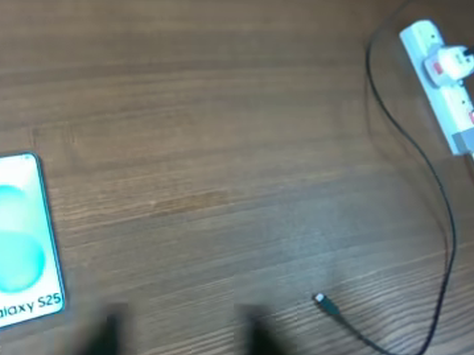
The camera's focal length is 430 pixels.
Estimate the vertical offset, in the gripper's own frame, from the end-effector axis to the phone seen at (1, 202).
The gripper should go 11.5 cm down.

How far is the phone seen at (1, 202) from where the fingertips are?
It measures 32.3 cm.

